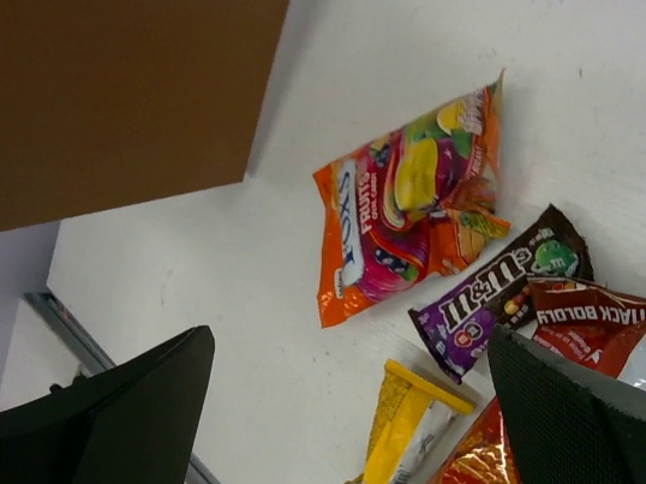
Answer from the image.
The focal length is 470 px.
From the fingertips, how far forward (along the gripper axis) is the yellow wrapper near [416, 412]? Approx. 1.9 inches.
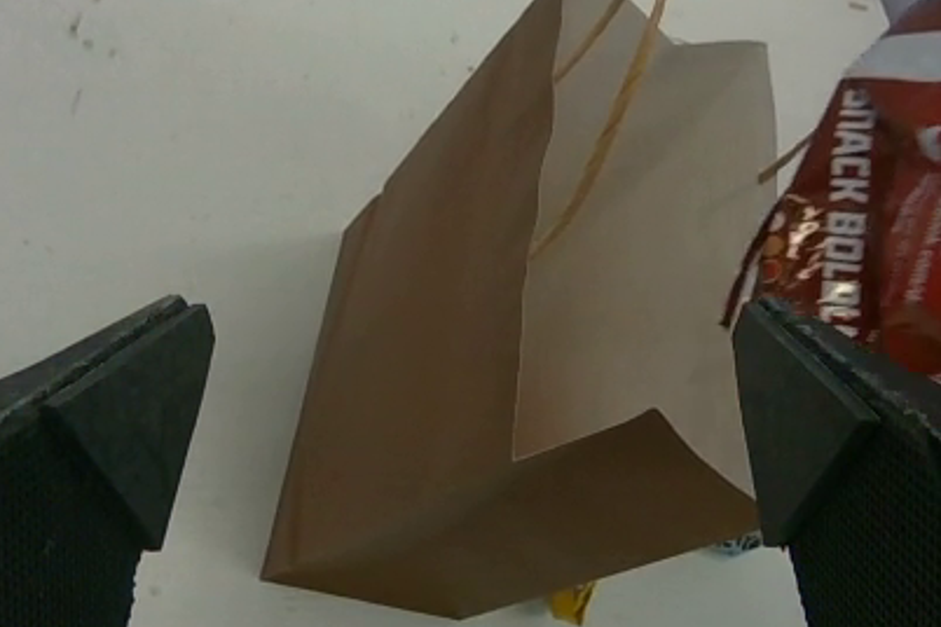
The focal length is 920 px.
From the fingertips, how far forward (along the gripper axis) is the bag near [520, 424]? Approx. 1.9 inches.
